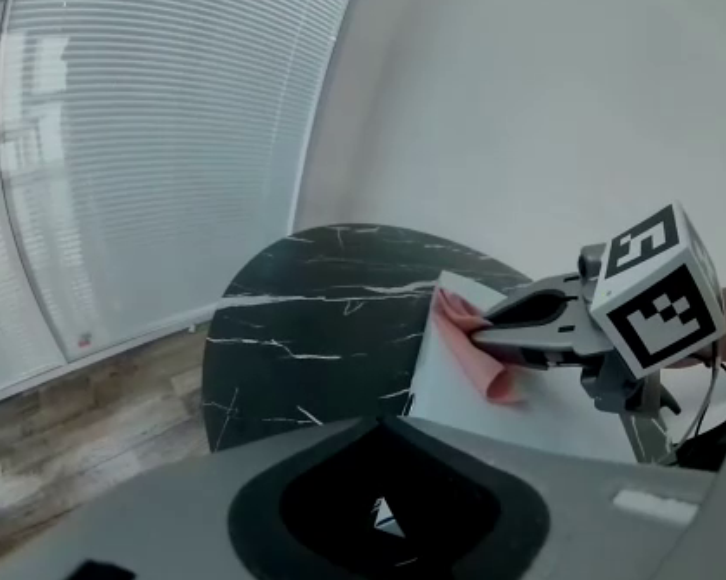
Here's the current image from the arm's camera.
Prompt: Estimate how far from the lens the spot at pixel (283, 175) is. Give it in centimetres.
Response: Around 106.4 cm

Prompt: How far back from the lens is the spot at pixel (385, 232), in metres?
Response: Around 0.615 m

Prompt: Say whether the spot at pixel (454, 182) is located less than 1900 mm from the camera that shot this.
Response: Yes

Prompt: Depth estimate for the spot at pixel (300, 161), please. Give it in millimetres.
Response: Around 1079 mm

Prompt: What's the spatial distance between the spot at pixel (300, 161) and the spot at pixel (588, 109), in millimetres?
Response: Around 1131 mm

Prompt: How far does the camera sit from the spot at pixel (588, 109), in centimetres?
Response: Around 58.0 cm

